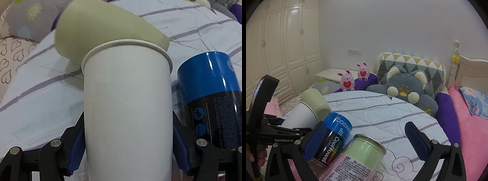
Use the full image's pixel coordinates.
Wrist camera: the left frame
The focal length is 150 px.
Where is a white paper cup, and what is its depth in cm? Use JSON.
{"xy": [128, 119], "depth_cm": 7.6}
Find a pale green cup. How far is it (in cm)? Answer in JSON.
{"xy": [101, 30], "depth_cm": 12.3}
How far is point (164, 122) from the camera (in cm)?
8.3
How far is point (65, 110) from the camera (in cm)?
14.6
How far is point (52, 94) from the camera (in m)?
0.15
